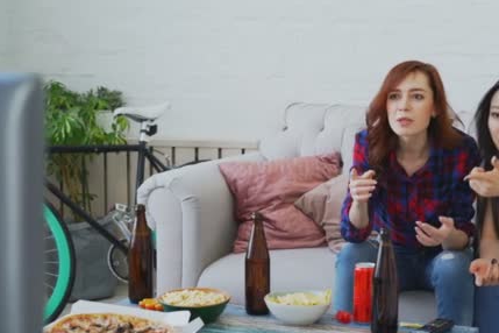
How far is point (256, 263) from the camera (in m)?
1.716
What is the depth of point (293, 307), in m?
1.602
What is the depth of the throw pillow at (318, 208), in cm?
239.6
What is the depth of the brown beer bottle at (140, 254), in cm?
180.0
